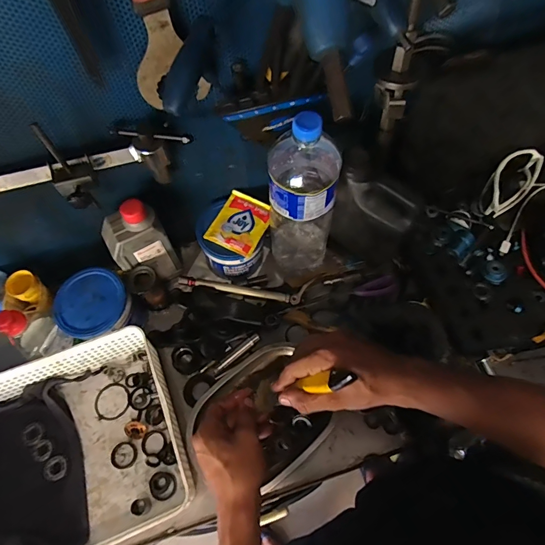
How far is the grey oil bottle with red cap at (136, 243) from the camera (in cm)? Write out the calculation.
Endpoints: (125, 200), (165, 278)
Actual size ≈ 13.3 cm
Size in pixels = √((165 − 125)² + (278 − 200)²) = 88 px
Focal length ≈ 390 px
Distance from the camera = focal length × actual size ÷ size in pixels = 390 × 13.3 ÷ 88 = 58.9 cm
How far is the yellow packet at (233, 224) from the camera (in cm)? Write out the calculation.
Endpoints: (255, 198), (224, 248)
Actual size ≈ 9.1 cm
Size in pixels = √((255 − 224)² + (248 − 198)²) = 59 px
Distance from the camera = focal length × actual size ÷ size in pixels = 390 × 9.1 ÷ 59 = 60.2 cm
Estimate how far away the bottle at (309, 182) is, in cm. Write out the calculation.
Endpoints: (304, 111), (304, 272)
Actual size ≈ 22.6 cm
Size in pixels = 272 − 111 = 161 px
Distance from the camera = focal length × actual size ÷ size in pixels = 390 × 22.6 ÷ 161 = 54.7 cm
